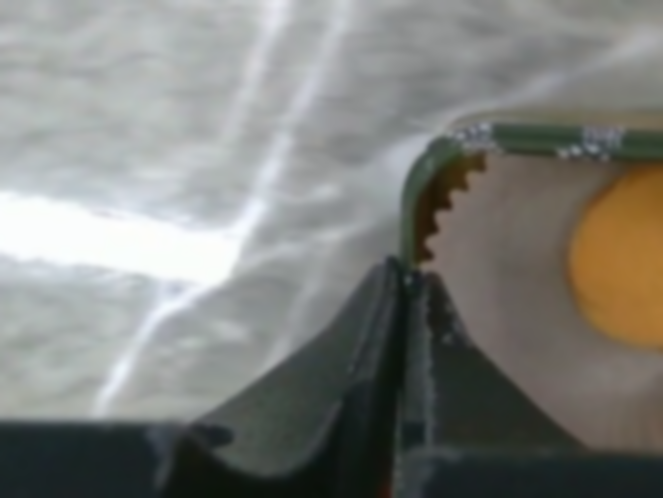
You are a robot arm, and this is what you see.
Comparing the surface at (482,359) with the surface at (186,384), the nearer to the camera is the surface at (482,359).
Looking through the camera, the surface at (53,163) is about 191mm away.
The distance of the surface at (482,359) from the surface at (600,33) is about 109mm.
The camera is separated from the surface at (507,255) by 171mm.
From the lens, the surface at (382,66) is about 182mm away.
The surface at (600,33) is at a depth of 179mm.
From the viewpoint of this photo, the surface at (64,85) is 186mm away.
